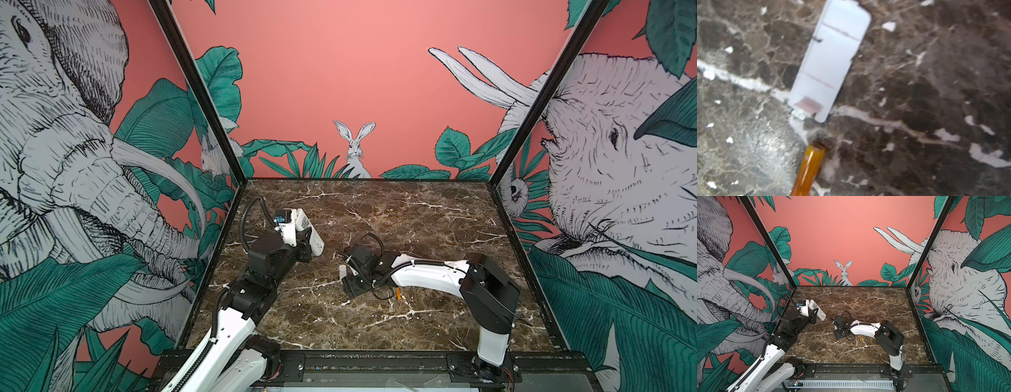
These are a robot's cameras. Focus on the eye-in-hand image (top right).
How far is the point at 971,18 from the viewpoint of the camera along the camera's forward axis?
111mm

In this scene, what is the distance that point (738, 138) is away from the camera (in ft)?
0.40

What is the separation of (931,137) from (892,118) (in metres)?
0.02

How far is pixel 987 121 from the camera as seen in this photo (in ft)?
0.37

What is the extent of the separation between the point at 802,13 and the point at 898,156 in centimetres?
9.2

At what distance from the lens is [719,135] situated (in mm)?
121

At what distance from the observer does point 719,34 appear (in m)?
0.12

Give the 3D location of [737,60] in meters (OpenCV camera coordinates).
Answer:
(-0.072, -0.021, 0.118)

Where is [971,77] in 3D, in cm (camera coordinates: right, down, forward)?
(5.6, -0.9, 11.3)

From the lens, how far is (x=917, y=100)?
4.52 inches

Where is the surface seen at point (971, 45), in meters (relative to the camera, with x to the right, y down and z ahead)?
(0.055, -0.023, 0.112)

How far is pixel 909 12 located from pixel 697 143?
149 mm

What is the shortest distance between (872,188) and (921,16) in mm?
90

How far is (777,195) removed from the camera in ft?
0.40

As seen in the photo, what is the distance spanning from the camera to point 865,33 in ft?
0.37

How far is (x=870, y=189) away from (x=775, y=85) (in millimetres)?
79

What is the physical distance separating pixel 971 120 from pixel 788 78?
0.324ft

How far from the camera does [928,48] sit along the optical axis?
11.3cm
